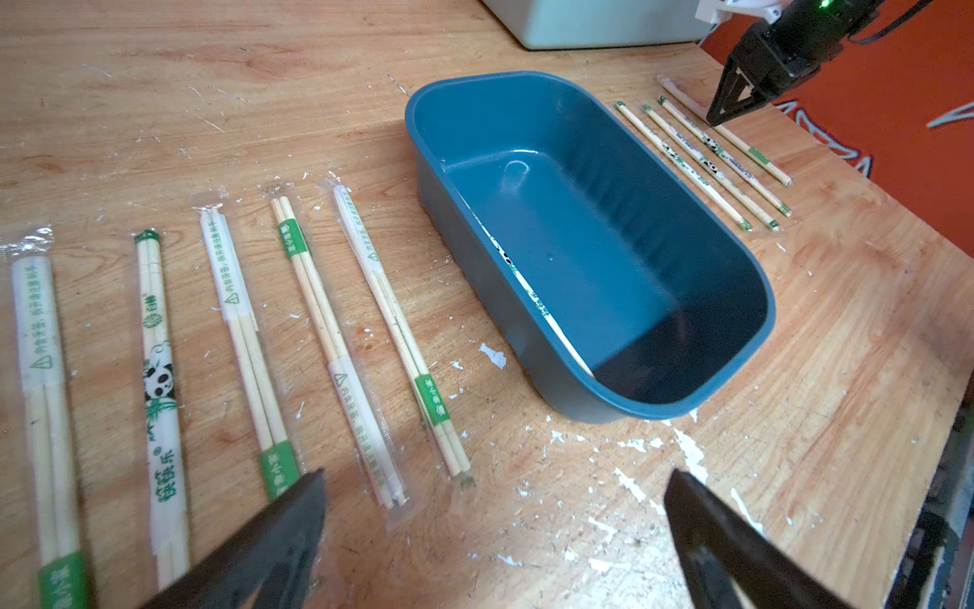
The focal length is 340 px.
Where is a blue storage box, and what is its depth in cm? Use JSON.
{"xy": [651, 286], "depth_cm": 27.2}
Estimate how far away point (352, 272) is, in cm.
22.2
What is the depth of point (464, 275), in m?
0.240
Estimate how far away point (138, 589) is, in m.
0.132
